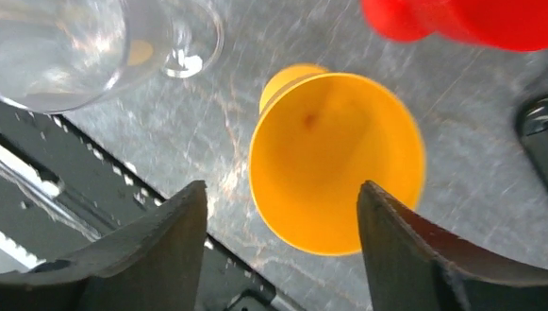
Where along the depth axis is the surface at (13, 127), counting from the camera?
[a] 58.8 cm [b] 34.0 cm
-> [b]
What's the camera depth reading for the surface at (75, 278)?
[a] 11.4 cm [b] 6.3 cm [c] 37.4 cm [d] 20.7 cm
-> [b]
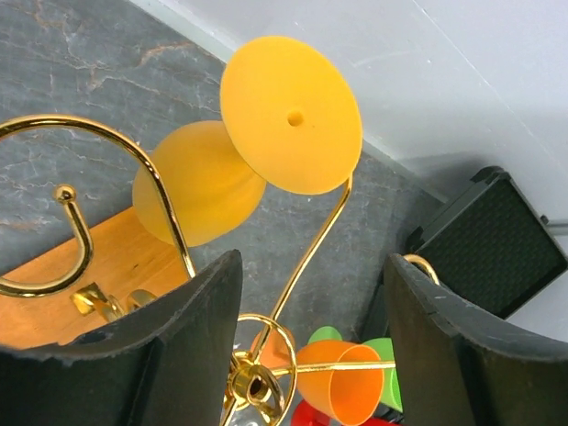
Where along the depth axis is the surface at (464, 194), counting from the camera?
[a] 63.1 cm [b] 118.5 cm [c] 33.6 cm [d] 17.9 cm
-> [a]
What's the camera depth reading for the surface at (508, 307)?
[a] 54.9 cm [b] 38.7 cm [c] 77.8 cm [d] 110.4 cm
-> [c]
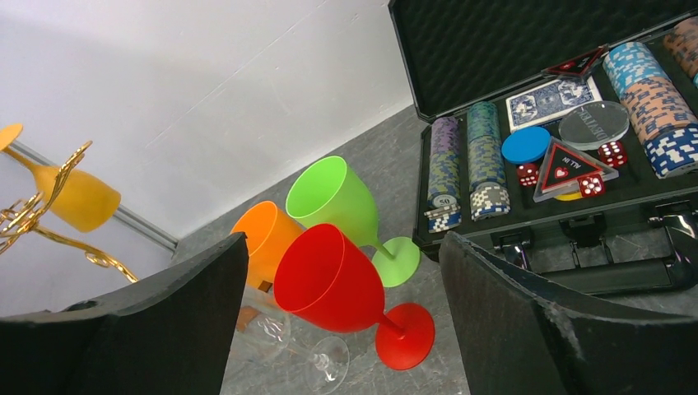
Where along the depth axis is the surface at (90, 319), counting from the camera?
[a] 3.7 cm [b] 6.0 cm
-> [b]
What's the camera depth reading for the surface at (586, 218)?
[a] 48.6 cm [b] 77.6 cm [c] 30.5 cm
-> [c]
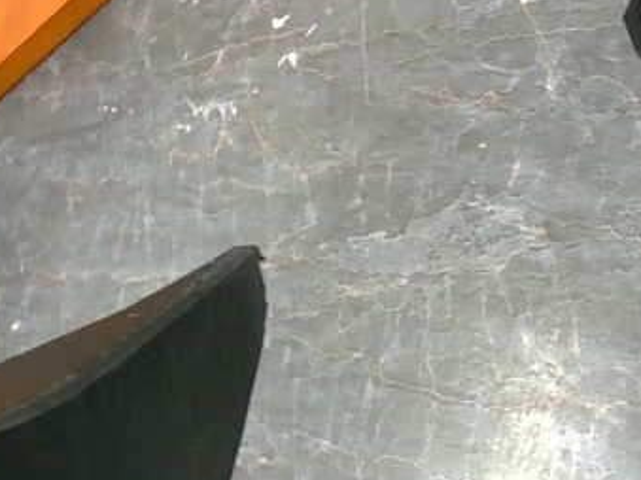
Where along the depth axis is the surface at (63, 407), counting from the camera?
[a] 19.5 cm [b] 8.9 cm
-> [b]
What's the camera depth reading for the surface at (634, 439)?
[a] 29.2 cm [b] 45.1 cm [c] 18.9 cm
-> [a]
